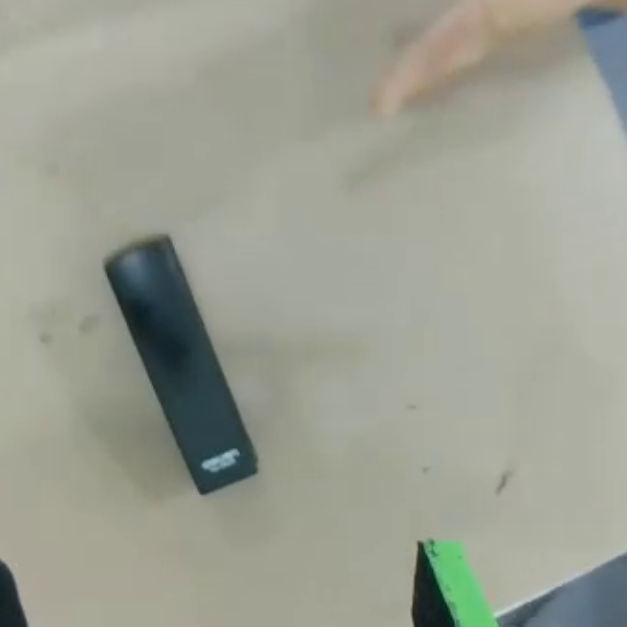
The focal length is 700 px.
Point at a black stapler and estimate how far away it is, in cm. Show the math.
Pixel: (179, 363)
Edges: (133, 245), (231, 482)
Size in pixels = sqrt((231 - 133)**2 + (482 - 245)**2) = 256 px
Actual size ~ 10.9 cm
Distance = focal length * actual size / size in pixels = 700 * 10.9 / 256 = 29.8 cm
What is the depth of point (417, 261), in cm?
33.9
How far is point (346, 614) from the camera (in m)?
0.352
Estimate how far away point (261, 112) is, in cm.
32.2
